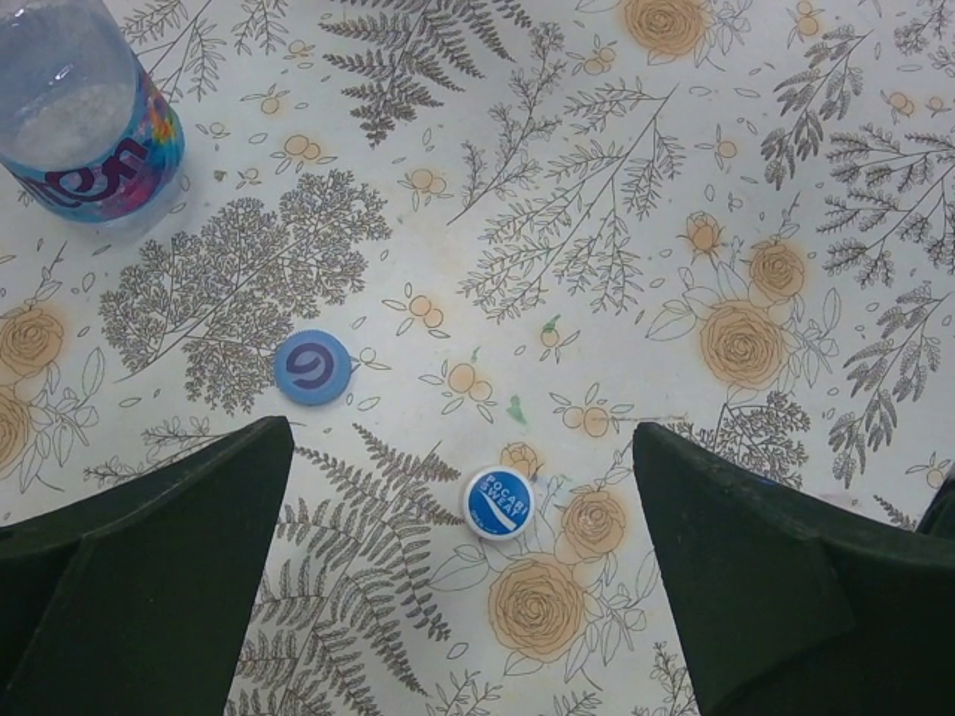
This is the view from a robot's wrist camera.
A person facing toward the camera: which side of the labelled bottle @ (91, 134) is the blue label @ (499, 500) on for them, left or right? Left.
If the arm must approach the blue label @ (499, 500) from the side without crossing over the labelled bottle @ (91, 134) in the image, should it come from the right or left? Right.
